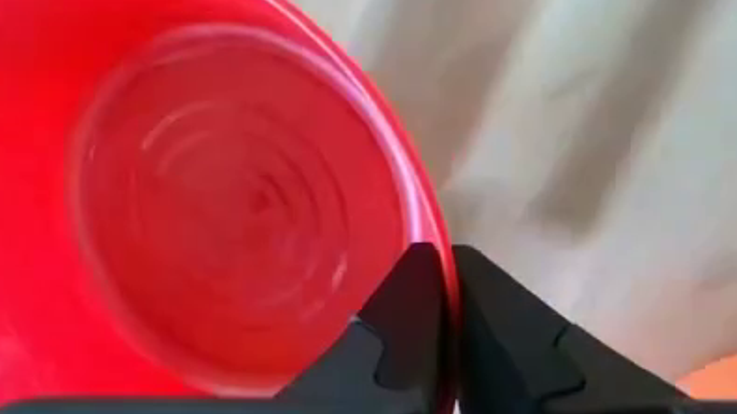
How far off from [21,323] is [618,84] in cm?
16.5

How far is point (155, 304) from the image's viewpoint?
0.153 m

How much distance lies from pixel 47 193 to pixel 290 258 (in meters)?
0.059

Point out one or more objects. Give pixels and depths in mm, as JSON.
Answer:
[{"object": "red bowl", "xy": [131, 187], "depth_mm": 148}]

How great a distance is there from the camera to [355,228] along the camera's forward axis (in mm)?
142

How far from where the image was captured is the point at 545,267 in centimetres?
18.1

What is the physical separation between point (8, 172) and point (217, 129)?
0.047 m

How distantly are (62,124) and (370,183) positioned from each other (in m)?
0.072

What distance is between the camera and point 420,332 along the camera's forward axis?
7.2 centimetres

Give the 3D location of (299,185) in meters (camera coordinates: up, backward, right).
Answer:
(0.005, -0.142, -0.016)

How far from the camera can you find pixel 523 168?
0.177 m

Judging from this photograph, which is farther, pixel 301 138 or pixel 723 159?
pixel 723 159

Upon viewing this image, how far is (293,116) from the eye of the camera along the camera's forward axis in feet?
0.452

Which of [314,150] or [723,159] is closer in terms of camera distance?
[314,150]

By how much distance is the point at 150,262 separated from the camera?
0.152 m

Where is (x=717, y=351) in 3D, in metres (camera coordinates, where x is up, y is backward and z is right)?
(-0.044, -0.179, 0.105)

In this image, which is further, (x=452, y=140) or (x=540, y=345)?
(x=452, y=140)

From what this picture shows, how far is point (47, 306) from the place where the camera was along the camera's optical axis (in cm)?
14.5
